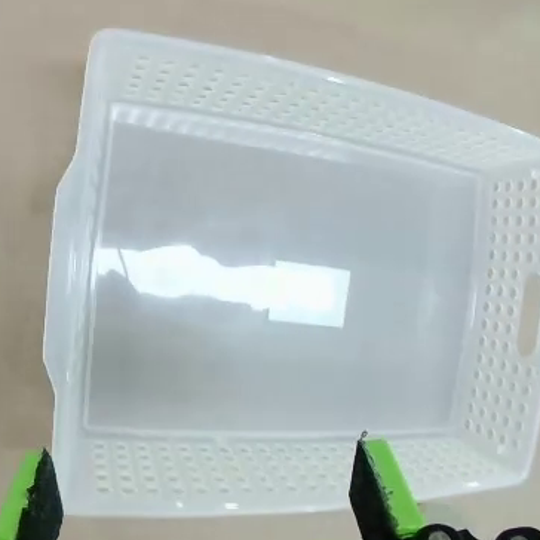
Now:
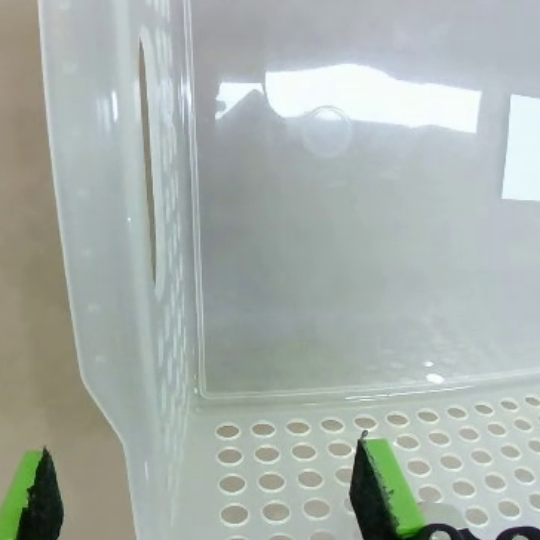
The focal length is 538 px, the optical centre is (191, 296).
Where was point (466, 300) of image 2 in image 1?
[248, 381]
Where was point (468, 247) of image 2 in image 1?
[248, 348]
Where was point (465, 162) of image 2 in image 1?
[245, 298]
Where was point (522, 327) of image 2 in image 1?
[289, 401]
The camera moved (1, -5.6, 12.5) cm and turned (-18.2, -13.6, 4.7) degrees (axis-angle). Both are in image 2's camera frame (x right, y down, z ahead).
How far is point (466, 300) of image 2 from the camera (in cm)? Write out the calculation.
Match in image 1: (248, 381)
Lens distortion: too large to triangulate
Depth ≈ 17.4 cm
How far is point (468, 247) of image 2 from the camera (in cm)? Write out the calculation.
Match in image 1: (248, 348)
Lens distortion: too large to triangulate
Depth ≈ 16.6 cm
